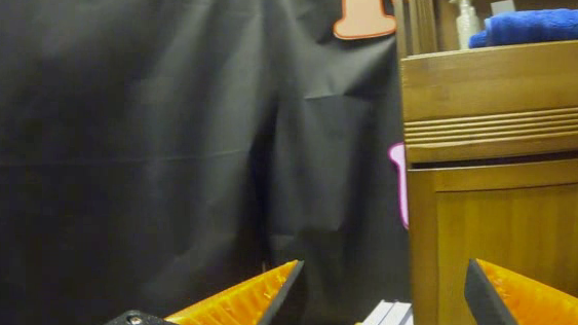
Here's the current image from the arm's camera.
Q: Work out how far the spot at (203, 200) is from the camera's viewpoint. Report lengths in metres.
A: Roughly 0.621 metres
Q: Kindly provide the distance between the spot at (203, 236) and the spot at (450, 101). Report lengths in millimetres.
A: Roughly 514 millimetres
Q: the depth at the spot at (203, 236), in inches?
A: Roughly 24.4 inches
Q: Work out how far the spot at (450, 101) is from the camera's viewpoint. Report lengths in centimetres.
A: Roughly 33.9 centimetres
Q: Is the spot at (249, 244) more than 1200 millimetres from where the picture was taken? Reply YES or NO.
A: NO
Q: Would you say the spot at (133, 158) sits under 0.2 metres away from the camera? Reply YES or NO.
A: NO
